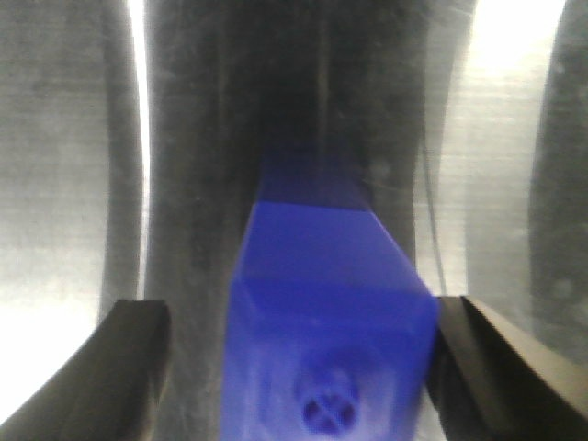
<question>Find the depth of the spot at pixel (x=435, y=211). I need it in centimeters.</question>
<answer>16.8 centimeters.</answer>
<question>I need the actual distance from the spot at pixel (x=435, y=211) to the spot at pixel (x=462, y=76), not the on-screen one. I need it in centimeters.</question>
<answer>4.8 centimeters.</answer>
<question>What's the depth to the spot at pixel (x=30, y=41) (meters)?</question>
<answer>0.151 meters.</answer>
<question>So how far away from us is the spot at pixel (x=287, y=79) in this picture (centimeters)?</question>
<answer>15.6 centimeters.</answer>
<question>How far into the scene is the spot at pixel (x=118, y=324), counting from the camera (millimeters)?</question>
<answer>92 millimeters.</answer>
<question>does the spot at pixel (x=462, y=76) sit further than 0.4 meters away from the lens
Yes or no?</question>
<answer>No.</answer>
